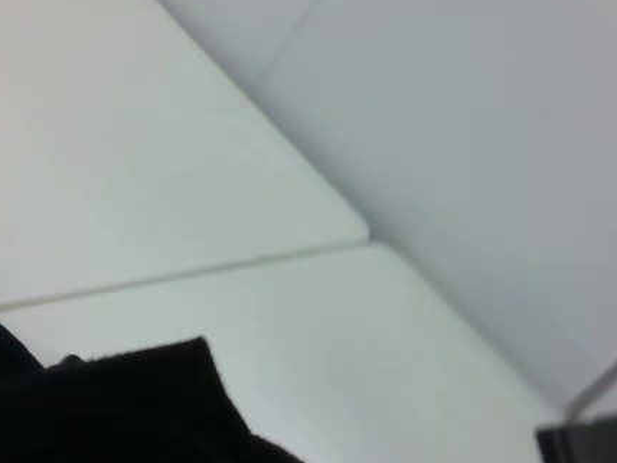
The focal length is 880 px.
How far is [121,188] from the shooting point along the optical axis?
1.794 feet

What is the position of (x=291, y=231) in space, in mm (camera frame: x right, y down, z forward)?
(-12, 0, 650)

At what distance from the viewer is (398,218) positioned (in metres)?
0.747

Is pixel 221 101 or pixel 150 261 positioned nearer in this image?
pixel 150 261

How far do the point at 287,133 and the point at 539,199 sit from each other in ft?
0.768

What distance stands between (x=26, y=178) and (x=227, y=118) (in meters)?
0.268

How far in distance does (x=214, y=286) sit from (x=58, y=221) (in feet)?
0.336

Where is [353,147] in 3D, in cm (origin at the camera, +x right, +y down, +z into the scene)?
(3.9, -7.2, 76.5)

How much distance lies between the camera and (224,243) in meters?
0.574

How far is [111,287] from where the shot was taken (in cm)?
46.5

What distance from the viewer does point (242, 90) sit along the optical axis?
2.686 ft

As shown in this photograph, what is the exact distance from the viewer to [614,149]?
25.61 inches

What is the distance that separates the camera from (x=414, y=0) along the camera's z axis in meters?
0.720

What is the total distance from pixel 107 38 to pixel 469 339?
373mm

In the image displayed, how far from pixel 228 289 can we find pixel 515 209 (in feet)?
0.869

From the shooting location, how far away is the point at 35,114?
54.7cm

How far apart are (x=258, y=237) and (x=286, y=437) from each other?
0.609ft

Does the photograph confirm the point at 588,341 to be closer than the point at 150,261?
No

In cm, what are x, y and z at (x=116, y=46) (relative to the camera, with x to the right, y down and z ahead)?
(-15.3, -14.7, 70.1)

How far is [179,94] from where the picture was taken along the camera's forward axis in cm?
70.8
